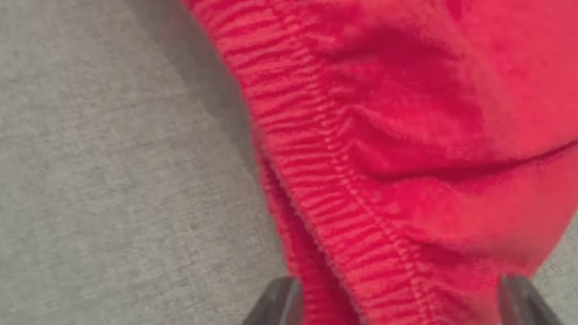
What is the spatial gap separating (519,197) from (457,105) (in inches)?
1.15

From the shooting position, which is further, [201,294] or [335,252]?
[201,294]

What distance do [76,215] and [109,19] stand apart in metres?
0.06

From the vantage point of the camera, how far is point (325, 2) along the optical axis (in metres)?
0.11

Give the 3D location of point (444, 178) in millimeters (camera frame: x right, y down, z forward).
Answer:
(37, 3, 116)

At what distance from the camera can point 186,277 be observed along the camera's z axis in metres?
0.13

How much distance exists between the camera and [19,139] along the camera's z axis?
13.9 cm

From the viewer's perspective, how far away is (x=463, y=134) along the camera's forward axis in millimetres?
114

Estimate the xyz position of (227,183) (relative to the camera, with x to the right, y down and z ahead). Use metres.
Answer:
(-0.015, 0.006, 0.139)

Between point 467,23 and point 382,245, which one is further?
point 467,23

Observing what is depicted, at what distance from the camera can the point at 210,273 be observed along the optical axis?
0.418 ft

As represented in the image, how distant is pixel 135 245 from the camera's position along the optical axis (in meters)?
0.13

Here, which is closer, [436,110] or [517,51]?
[436,110]

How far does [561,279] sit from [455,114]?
65mm

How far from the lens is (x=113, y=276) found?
125 mm

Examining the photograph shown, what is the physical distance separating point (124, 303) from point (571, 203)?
0.396ft

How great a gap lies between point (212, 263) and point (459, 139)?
0.07m

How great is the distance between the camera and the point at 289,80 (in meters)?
0.11

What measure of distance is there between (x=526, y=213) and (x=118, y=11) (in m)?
0.13

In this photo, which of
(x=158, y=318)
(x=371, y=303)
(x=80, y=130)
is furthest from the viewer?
(x=80, y=130)

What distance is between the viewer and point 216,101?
15.0 centimetres

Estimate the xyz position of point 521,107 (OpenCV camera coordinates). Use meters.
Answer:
(0.061, -0.016, 0.127)

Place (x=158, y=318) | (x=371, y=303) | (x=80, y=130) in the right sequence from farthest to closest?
1. (x=80, y=130)
2. (x=158, y=318)
3. (x=371, y=303)
